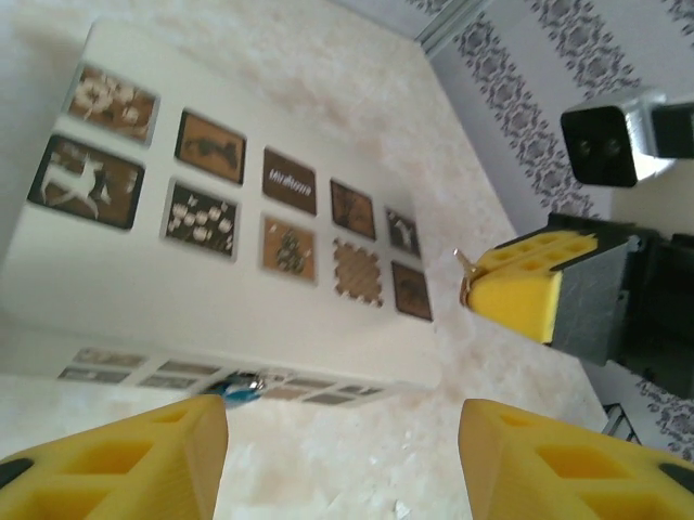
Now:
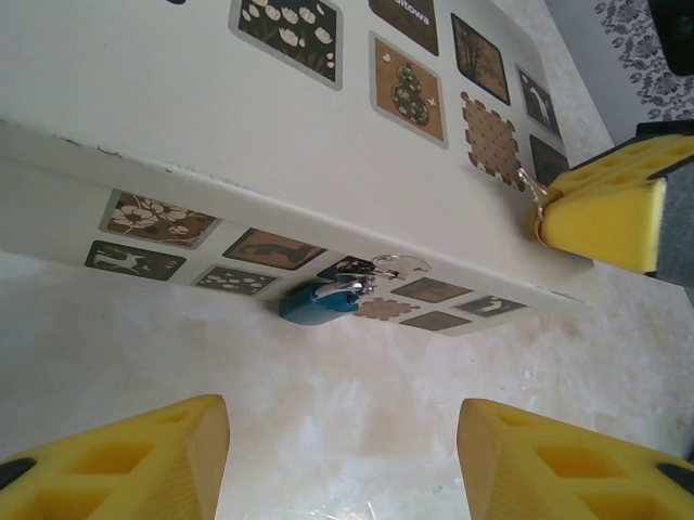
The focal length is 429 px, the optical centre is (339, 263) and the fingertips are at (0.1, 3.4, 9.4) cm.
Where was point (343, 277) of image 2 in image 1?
[244, 379]
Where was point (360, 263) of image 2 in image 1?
[252, 372]
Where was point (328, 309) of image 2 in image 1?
[235, 399]
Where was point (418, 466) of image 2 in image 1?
[300, 513]
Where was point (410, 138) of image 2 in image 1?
[287, 285]
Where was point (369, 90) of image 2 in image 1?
[257, 257]
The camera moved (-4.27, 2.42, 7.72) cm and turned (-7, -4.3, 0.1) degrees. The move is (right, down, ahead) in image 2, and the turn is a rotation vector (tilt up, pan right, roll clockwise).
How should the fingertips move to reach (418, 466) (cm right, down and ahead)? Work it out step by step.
In image 1: (300, 513)
Lens distortion: small
Corrected for the turn = (300, 513) rotated by (7, 4.3, -0.1) degrees = (334, 446)
Disparity in x = 334 - 418 = -84 px
Pixels from centre = 334 - 339 = -5 px
Depth = (focal length * move right - pixels from centre * move ahead) / disparity = (429 * (-4.27) - (-5) * 7.72) / (-84) = (-1831.83 - (-38.6)) / (-84) = -1793.23 / (-84) = 21.3 cm
Right of the camera = (x - centre x) * depth / focal length = (418 - 339) * 21.3 / 429 = 3.9 cm
Down from the camera = (y - centre y) * depth / focal length = (466 - 263) * 21.3 / 429 = 10.1 cm
From the fingertips = (right, down, depth) - fingertips = (3.9, 10.1, 21.3) - (0.1, 3.4, 9.4) = (3.8, 6.7, 11.9) cm
Between the fingers? no
